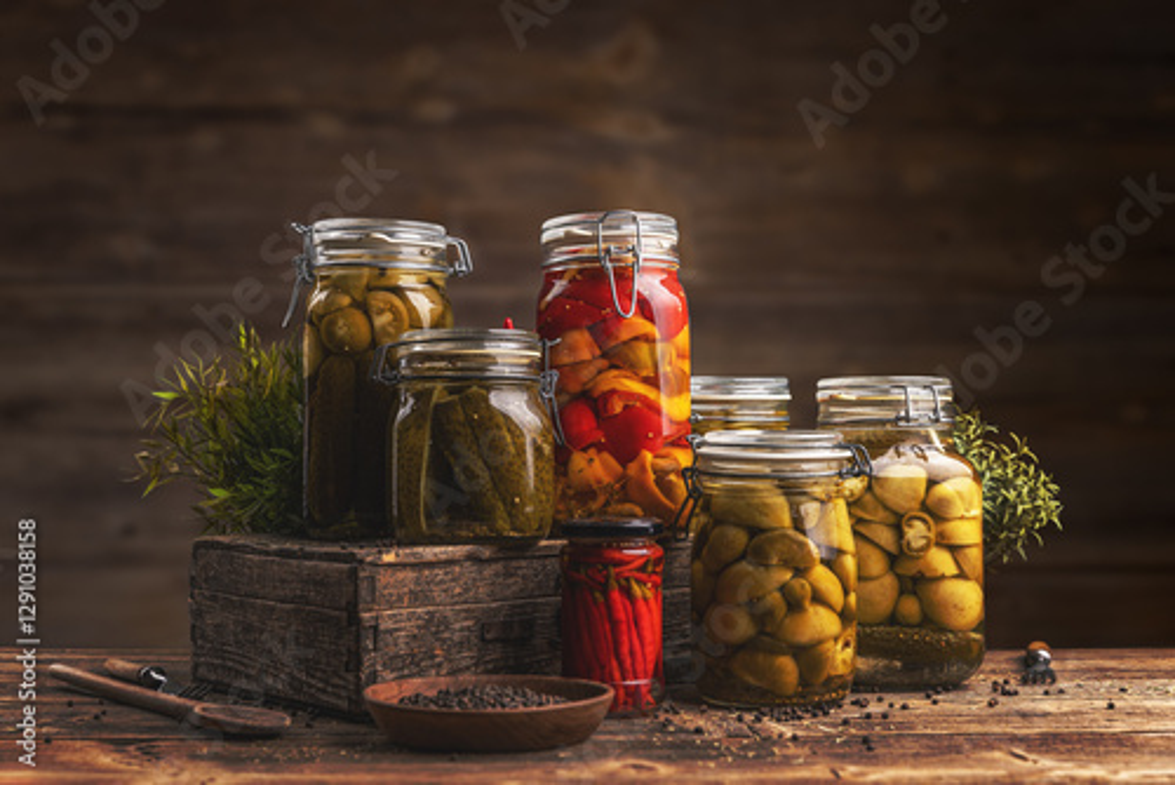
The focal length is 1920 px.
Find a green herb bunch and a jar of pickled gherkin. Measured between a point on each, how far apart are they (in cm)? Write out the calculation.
Green herb bunch: pixel (233, 435), depth ≈ 142.2 cm
Jar of pickled gherkin: pixel (346, 344), depth ≈ 128.6 cm
Offset across the image ≈ 11.9 cm
Depth offset = 142.2 - 128.6 = 13.6 cm
Straight-line distance = √(offset across the image² + depth offset²) = √(11.9² + 13.6²) = 18.1 cm
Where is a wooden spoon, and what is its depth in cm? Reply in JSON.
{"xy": [177, 706], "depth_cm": 122.0}
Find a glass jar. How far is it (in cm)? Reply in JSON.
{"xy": [616, 363], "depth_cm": 130.1}
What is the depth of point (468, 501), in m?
1.231
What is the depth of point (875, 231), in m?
1.829
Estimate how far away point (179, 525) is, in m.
1.812
